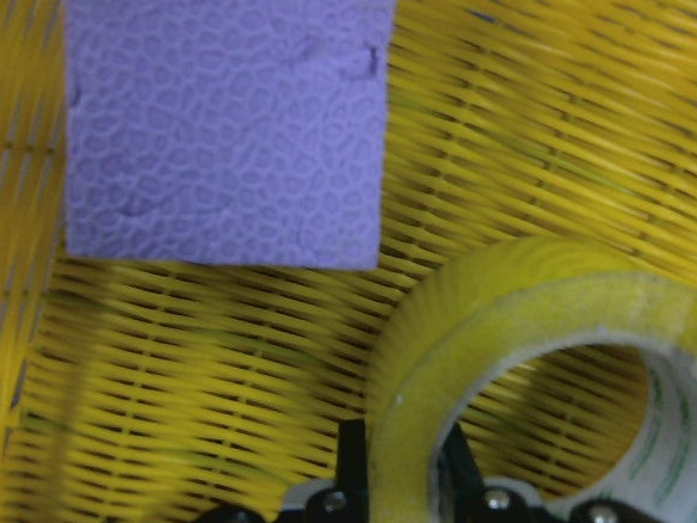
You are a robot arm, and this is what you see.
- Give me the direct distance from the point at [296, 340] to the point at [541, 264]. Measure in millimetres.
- ~82 mm
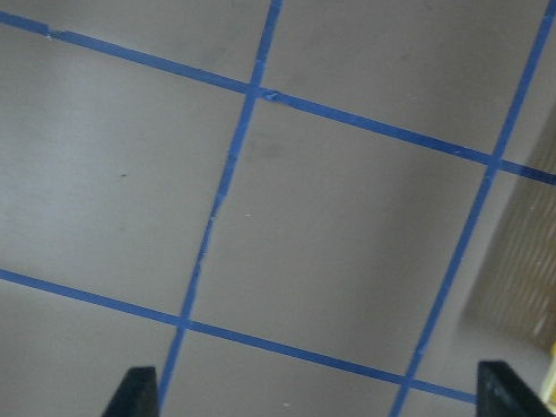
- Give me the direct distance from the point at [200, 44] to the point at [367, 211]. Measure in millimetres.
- ~218 mm
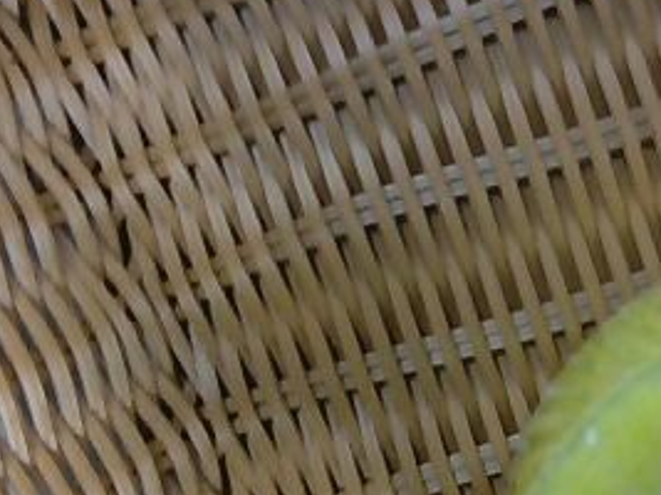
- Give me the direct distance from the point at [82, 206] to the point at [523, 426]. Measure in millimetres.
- ~88 mm
